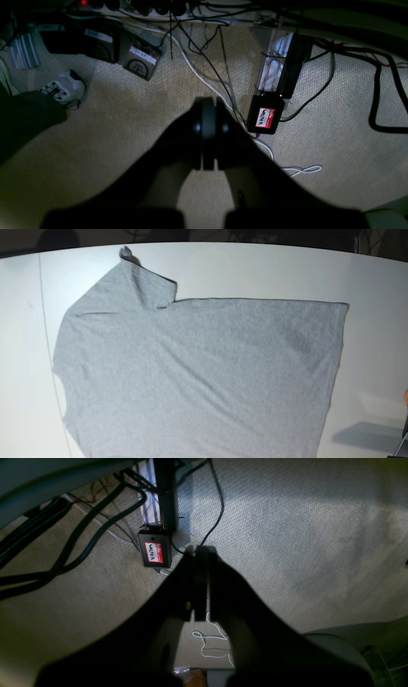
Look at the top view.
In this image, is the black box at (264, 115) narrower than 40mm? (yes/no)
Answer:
No
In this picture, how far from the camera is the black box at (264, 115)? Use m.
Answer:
0.473m
